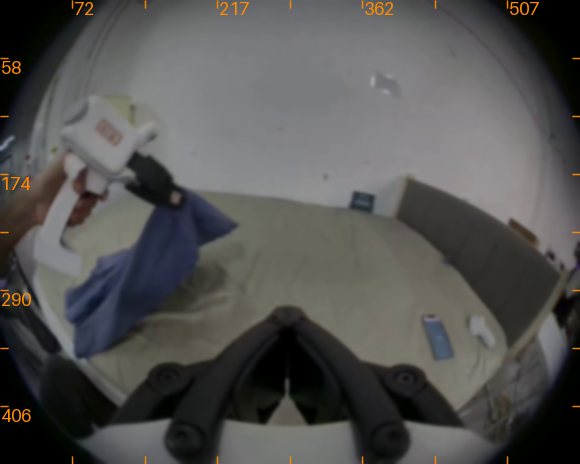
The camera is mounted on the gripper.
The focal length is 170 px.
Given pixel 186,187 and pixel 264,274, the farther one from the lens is pixel 186,187.
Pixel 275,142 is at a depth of 40.5 inches.
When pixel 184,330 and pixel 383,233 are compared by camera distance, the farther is pixel 383,233.
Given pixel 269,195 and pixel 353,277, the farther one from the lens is pixel 269,195.
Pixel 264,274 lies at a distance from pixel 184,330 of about 9.7 inches.
